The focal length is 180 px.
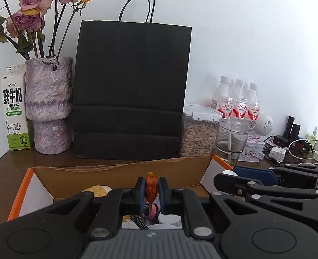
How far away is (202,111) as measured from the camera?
17.68 inches

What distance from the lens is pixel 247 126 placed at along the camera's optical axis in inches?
21.24

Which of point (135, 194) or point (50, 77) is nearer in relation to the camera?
point (135, 194)

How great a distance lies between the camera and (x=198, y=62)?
495mm

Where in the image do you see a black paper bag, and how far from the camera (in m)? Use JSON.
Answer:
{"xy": [130, 93], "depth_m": 0.383}

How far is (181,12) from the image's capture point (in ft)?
1.42

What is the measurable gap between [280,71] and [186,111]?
0.48 meters

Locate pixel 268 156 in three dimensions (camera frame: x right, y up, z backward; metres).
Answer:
(0.376, -0.085, -0.509)

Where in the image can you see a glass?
(231, 140)

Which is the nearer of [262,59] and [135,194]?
[135,194]

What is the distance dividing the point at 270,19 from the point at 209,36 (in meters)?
0.31

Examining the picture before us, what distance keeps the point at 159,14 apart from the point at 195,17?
4.29 inches

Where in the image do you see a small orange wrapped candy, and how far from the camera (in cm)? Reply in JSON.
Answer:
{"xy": [150, 187], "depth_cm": 12.5}

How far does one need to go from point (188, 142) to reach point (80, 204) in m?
0.39

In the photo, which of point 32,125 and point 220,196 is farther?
point 32,125

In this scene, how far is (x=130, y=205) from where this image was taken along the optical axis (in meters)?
0.09

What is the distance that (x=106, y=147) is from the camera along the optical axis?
40.7 cm

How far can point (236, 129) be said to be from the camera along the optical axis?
0.44 meters

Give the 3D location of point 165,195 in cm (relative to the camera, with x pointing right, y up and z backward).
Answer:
(0.4, -3.9, -9.9)

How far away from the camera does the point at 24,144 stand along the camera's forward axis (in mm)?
381

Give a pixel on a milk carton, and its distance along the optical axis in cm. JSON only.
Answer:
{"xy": [14, 112], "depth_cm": 34.4}
